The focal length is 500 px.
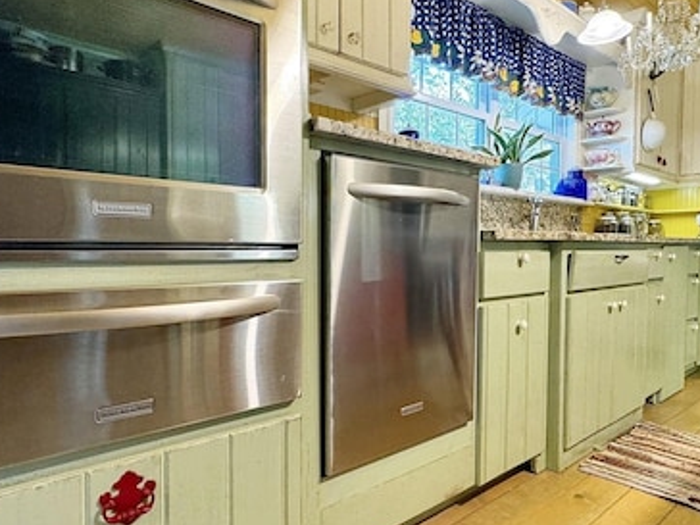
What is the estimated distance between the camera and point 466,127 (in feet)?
8.54

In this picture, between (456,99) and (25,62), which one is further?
(456,99)

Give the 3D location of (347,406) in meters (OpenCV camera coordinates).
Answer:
(-0.01, 0.33, 1.15)

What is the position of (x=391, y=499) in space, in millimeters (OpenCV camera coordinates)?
(105, 612, 1296)

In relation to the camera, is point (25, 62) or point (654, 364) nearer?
point (25, 62)

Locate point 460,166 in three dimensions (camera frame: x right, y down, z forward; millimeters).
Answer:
(310, -271, 1427)

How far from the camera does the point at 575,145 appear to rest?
3293mm

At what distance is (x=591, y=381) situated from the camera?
6.37 feet

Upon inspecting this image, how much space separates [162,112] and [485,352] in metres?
1.15

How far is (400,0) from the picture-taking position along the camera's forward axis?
1.66 metres

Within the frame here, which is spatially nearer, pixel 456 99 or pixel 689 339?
pixel 456 99

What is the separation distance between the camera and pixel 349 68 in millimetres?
1528

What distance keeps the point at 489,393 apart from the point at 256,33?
121 cm

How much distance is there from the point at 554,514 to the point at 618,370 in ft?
2.59

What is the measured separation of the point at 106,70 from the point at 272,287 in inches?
17.9

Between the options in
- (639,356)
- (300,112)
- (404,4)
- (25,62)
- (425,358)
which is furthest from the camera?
(639,356)

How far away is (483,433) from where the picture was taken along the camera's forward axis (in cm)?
156

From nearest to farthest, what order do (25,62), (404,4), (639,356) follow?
1. (25,62)
2. (404,4)
3. (639,356)

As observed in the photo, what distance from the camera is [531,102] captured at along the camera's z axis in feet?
9.28

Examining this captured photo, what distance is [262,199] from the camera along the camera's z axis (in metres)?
0.95

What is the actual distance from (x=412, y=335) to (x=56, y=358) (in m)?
0.82

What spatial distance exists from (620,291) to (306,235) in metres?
1.59

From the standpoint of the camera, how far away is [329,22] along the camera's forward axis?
146 centimetres
